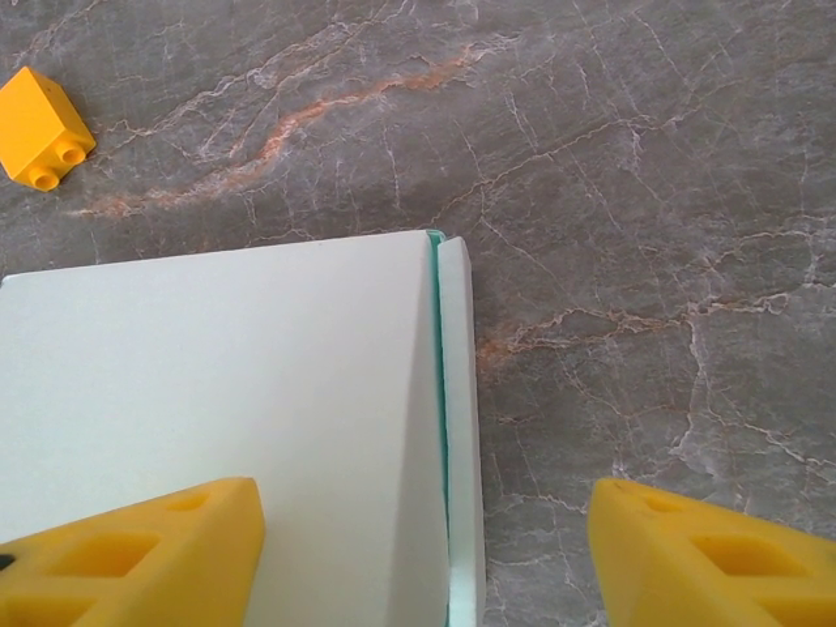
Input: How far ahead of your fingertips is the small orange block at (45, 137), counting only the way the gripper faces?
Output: Approx. 143 mm.
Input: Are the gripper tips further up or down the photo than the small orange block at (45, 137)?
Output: Down.
